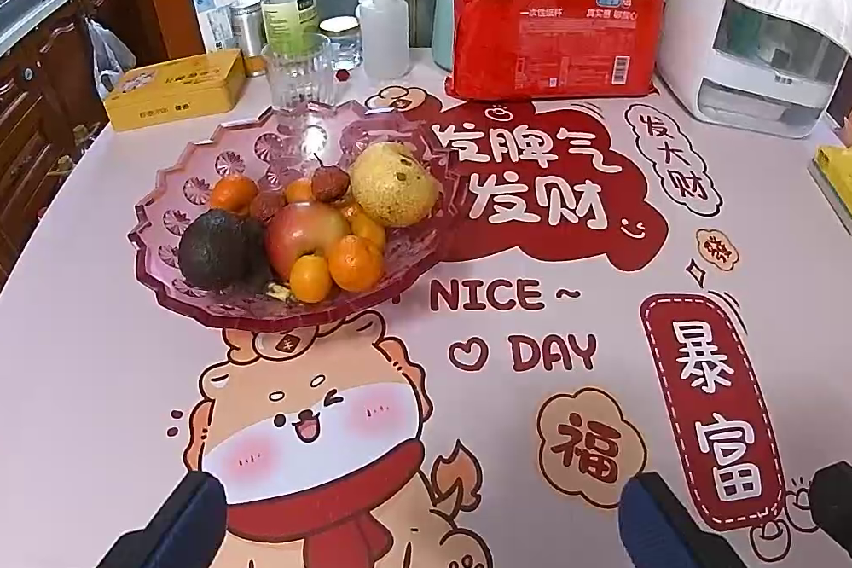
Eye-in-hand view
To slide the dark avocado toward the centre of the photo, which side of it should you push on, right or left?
left
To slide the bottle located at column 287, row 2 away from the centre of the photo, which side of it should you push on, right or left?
right
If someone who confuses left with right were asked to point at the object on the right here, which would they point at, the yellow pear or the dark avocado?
the dark avocado
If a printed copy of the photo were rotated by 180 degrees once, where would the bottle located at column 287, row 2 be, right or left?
right
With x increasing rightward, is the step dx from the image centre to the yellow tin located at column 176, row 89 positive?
no
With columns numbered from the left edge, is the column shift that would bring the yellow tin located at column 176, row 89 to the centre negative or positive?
positive
